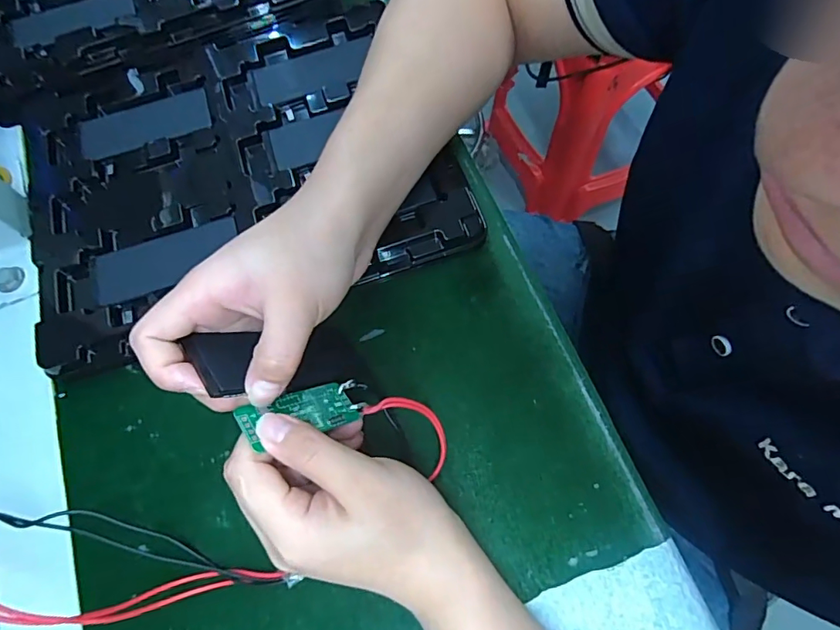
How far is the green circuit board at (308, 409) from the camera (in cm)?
22.7
